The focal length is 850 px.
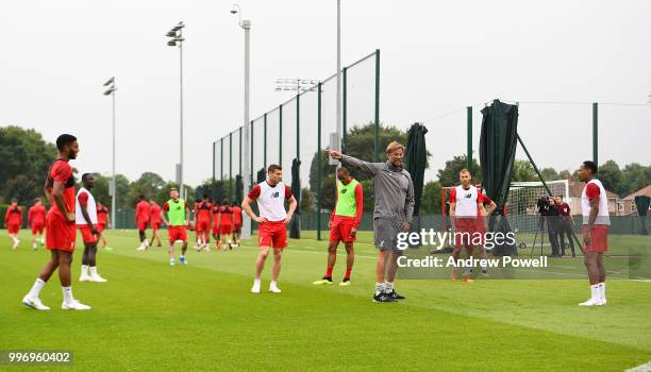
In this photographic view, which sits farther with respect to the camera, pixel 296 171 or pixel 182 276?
pixel 296 171

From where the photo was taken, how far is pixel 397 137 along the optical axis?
53.1 meters

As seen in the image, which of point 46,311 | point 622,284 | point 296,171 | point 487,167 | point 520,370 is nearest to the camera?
point 520,370

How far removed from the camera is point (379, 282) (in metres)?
11.6

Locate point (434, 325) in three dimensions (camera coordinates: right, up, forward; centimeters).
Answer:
(117, -150, 906)

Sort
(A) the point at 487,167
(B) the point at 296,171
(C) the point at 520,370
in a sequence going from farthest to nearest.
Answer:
(B) the point at 296,171 → (A) the point at 487,167 → (C) the point at 520,370

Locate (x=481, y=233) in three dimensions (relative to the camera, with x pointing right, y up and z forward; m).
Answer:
(2.83, -0.86, 15.37)

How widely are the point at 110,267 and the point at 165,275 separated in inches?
144

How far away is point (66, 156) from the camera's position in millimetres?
10258

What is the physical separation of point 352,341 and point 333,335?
0.44 metres

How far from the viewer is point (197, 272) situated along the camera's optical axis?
18.1 meters

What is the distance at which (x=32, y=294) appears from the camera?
10.5 m

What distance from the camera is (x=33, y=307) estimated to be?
10617 mm

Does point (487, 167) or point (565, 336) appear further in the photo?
point (487, 167)

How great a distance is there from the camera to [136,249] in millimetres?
32281

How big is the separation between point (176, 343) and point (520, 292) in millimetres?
6790

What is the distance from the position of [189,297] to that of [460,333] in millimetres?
5149

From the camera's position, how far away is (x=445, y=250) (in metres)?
15.5

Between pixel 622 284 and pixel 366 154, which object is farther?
pixel 366 154

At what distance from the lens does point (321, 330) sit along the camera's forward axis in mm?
8789

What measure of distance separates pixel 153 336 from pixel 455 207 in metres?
8.51

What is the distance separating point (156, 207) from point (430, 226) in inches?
853

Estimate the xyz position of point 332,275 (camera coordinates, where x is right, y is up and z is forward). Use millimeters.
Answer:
(137, -1775, 16688)
